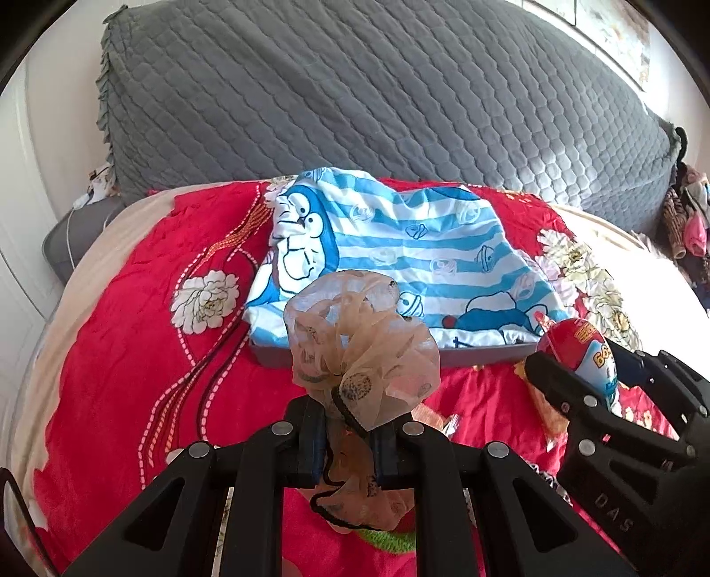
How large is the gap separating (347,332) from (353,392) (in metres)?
0.019

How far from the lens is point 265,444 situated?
0.222ft

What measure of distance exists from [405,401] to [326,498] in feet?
0.164

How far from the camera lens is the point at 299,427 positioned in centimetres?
7.8

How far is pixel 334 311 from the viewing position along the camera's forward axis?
0.088 m

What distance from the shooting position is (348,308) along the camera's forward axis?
87 mm

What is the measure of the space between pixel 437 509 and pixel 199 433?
8.19 inches

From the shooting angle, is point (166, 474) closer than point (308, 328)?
Yes

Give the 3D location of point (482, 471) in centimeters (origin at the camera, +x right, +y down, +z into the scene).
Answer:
(4.0, 4.9, 5.9)

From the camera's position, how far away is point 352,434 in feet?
0.277

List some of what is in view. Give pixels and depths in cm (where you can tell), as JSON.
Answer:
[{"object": "grey tray", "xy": [479, 355]}, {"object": "beige sheer scrunchie", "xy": [362, 342], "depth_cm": 8.2}]

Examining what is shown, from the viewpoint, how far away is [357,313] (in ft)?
0.284

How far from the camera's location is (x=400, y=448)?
0.070 m

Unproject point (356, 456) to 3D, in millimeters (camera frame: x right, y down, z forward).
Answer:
(5, 54, 84)

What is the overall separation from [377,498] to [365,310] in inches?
2.70

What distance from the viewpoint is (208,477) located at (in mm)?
55
